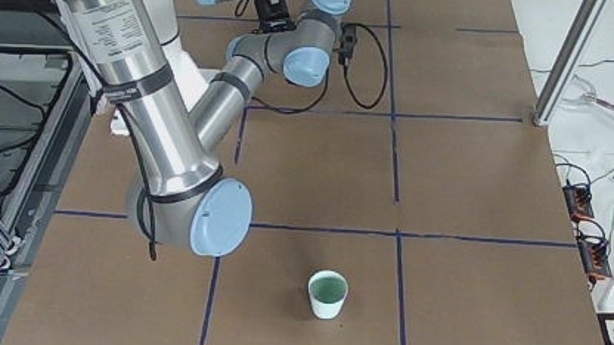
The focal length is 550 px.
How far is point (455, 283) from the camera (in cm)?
116.3
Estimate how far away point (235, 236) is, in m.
0.820
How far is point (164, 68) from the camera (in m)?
0.696
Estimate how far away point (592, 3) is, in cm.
115.9
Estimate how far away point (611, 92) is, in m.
1.686
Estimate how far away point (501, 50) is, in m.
1.630
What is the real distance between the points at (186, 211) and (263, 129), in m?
0.713
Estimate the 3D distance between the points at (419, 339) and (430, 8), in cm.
118.8
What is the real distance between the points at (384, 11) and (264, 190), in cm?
84.7
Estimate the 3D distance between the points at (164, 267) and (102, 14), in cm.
64.0
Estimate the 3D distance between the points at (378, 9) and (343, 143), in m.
0.634
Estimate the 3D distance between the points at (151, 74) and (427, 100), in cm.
99.8
